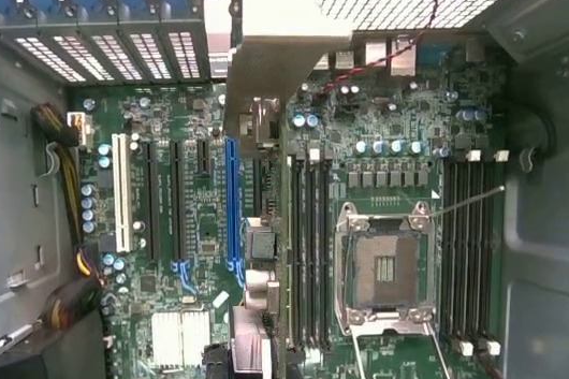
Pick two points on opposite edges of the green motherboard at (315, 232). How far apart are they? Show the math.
True size ≈ 31.7 cm
Edge pixels: (84, 229), (501, 235)
Size in the image = √((501 − 84)² + (235 − 229)²) = 417 px
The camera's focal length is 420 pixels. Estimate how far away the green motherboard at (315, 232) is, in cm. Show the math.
Distance = focal length × true size ÷ size in the image = 420 × 31.7 ÷ 417 = 31.9 cm
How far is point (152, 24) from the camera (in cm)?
20.8
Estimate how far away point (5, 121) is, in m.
0.230
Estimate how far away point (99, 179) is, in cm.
31.5
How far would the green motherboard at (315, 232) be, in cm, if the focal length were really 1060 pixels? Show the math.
Distance = focal length × true size ÷ size in the image = 1060 × 31.7 ÷ 417 = 80.6 cm
